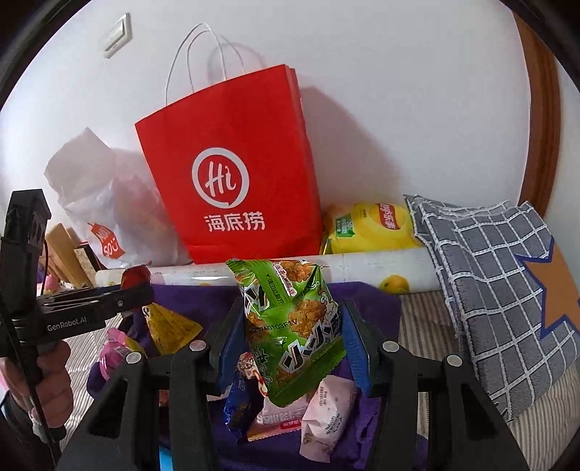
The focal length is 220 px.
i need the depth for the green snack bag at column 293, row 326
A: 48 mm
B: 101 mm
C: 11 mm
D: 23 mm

B

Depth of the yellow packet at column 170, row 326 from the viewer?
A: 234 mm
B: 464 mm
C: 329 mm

A

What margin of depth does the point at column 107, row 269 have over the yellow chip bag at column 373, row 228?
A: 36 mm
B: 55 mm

B

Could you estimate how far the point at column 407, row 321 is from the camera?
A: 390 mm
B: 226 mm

B

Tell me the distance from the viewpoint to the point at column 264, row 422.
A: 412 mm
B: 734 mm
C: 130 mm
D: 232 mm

C

